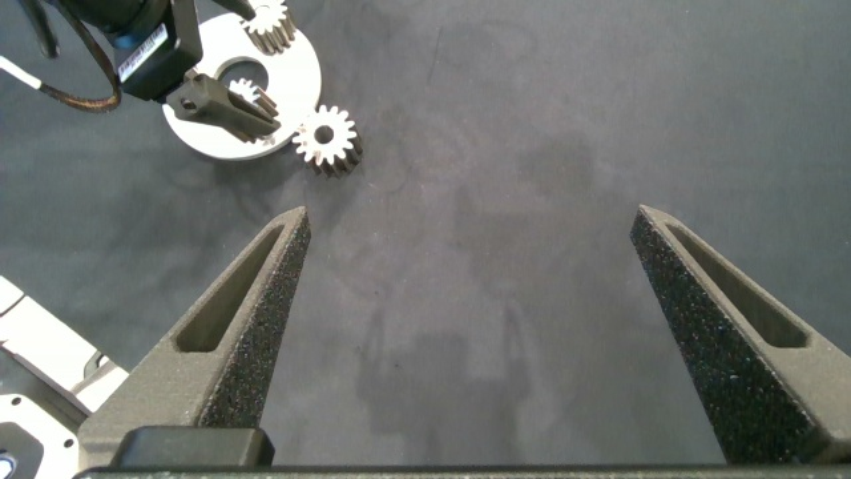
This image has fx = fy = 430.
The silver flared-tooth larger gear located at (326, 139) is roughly 0.050 meters across.
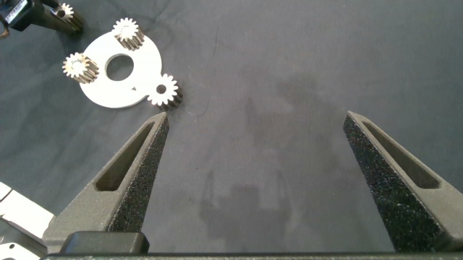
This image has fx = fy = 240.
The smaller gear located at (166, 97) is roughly 0.044 meters across.
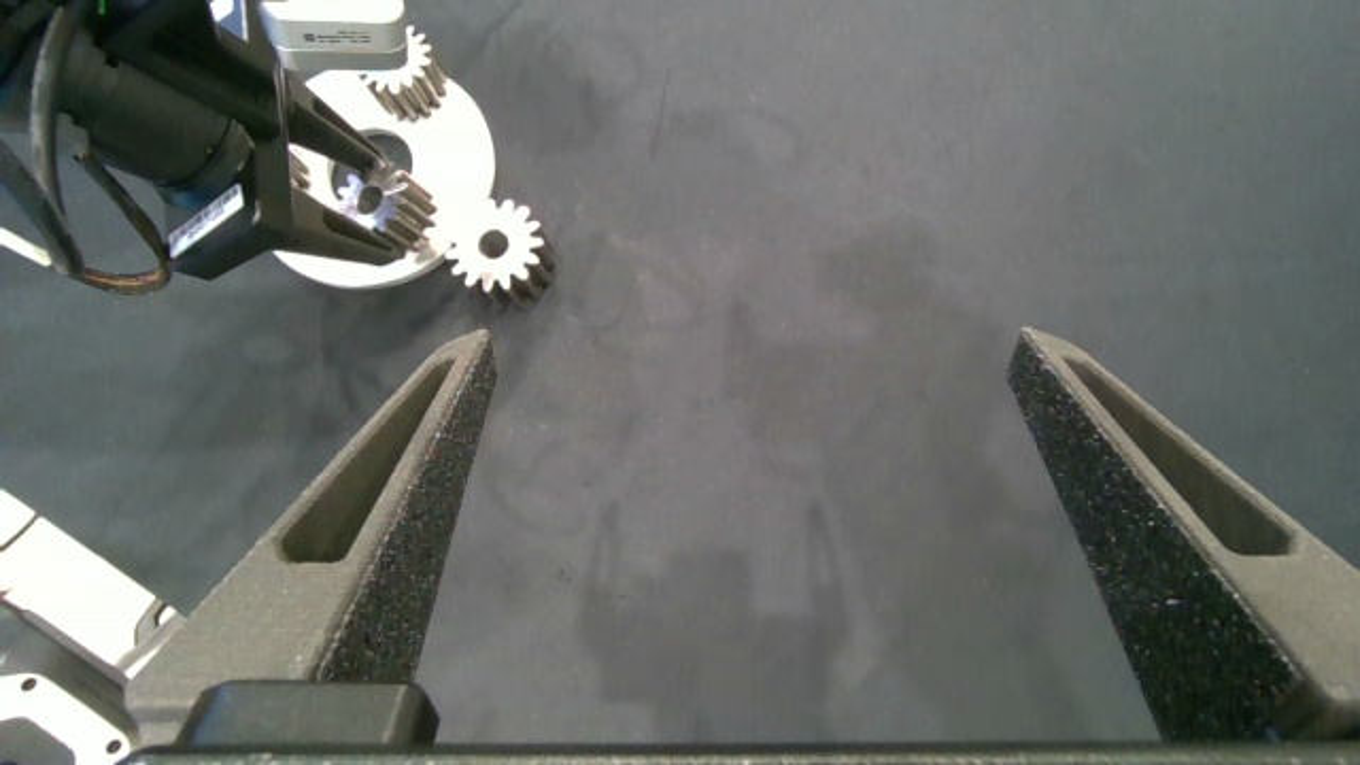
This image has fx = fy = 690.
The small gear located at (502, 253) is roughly 0.055 meters across.
